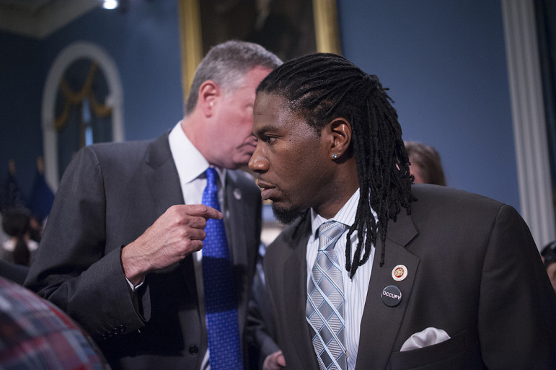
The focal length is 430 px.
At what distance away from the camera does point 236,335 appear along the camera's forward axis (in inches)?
65.2

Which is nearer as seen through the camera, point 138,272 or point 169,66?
point 138,272

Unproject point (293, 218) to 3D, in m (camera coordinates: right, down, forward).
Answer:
(0.05, 0.11, 1.35)

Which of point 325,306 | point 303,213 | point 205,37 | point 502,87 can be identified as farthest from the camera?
point 205,37

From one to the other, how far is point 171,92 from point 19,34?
11.8 feet

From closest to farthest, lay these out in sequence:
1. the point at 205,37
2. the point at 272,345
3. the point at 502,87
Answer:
the point at 272,345 → the point at 502,87 → the point at 205,37

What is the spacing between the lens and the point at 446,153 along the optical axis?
10.2 ft

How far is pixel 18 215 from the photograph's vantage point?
3.79 meters

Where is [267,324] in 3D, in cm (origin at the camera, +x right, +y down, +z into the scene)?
(-5, 71, 214)

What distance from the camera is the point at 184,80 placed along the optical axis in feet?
15.8

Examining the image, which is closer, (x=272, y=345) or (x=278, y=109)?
(x=278, y=109)

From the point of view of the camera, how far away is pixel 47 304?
0.53m

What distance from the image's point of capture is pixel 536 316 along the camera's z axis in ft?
3.48

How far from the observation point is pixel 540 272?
111 cm

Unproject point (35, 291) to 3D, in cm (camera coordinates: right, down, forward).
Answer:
(-84, 37, 148)

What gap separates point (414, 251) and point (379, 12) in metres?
2.78

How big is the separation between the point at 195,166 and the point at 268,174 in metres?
0.57

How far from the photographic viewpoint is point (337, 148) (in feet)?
4.13

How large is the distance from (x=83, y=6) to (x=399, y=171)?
642 cm

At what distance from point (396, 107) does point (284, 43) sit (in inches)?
51.0

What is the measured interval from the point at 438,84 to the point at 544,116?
720 millimetres

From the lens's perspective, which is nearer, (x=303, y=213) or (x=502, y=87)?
(x=303, y=213)

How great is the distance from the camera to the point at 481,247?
1.09 meters
